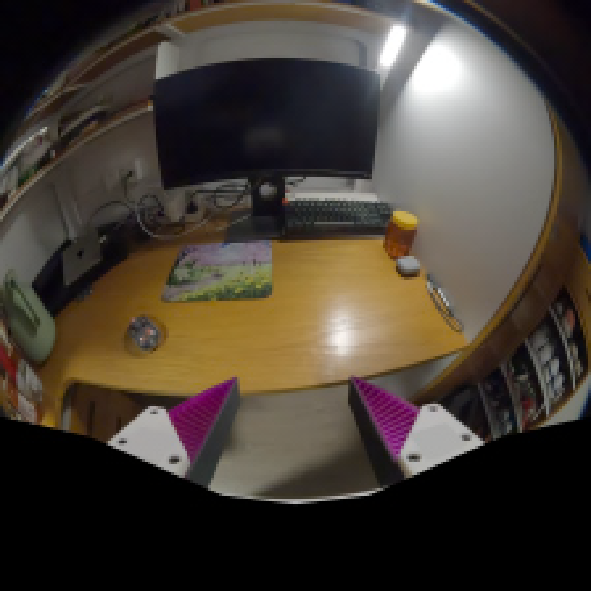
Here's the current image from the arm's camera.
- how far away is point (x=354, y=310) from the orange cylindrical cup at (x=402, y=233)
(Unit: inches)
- Somewhere around 10.3 inches.
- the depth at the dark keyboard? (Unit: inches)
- I'd say 25.2 inches.
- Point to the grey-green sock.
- No grey-green sock in view, so I can't say.
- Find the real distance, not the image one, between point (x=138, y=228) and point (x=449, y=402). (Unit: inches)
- I'd say 56.2 inches.
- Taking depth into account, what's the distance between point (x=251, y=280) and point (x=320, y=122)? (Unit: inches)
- Roughly 16.5 inches.
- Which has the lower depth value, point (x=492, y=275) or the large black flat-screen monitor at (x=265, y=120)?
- That would be point (x=492, y=275).
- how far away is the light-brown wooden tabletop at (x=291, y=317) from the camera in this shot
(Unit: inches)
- Estimated at 18.0 inches.
